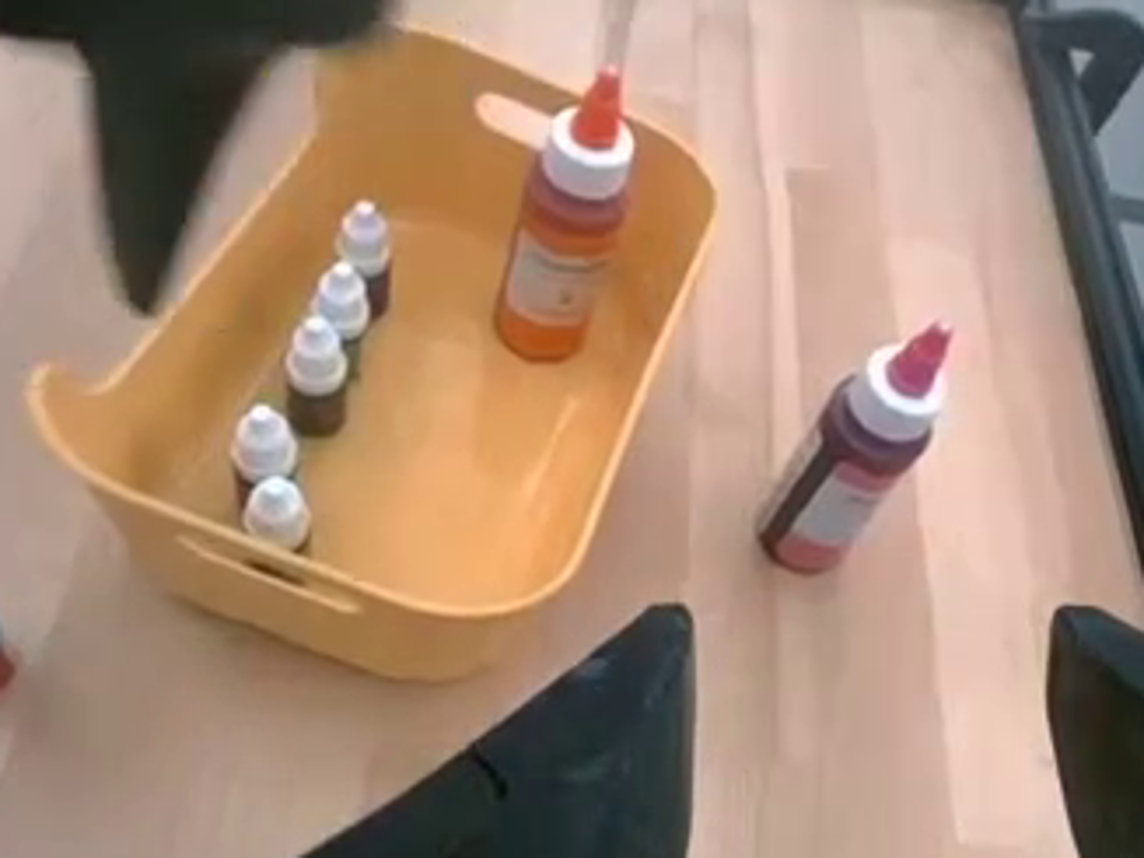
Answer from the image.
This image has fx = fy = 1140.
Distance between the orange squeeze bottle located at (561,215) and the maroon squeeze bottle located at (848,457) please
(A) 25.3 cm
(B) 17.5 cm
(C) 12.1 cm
C
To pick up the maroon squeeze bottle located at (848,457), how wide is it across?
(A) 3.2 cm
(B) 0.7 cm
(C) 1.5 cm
A
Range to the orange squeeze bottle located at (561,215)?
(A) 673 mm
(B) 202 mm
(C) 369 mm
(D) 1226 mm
C
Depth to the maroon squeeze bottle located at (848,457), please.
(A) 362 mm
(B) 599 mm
A
